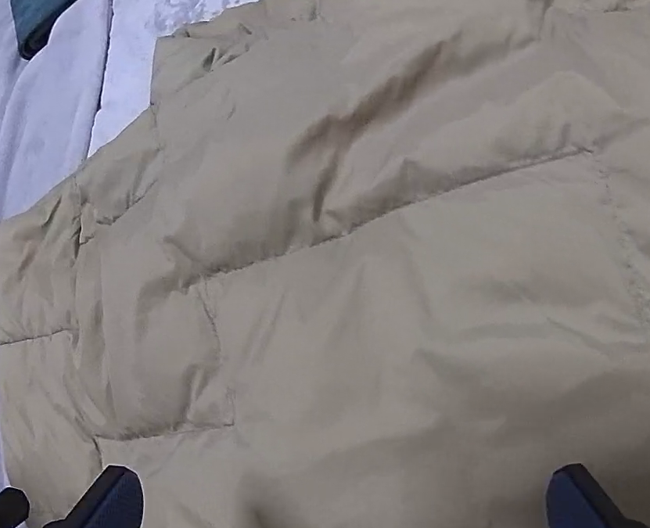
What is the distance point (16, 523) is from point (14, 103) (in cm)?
48.7

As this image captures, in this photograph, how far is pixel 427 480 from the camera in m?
0.151

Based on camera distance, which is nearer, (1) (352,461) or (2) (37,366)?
(1) (352,461)

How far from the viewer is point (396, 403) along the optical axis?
0.162 metres

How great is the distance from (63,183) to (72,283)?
2.67 inches

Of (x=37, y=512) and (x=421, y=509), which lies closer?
(x=421, y=509)

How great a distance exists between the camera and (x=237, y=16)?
0.283m

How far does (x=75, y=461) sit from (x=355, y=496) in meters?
0.162

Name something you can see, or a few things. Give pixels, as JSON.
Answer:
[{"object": "jacket", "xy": [474, 268]}]

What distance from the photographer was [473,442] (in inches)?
5.81

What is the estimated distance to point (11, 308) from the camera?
10.41 inches

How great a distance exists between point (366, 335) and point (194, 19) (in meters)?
0.327

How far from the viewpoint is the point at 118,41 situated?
418 mm

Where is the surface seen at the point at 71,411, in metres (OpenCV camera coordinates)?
(-0.140, 0.076, 0.229)

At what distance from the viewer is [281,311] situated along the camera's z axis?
0.191 meters

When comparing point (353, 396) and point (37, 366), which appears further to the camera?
point (37, 366)

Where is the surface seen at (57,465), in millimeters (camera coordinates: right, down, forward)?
(-155, 109, 227)

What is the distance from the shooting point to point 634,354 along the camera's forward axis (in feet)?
0.429
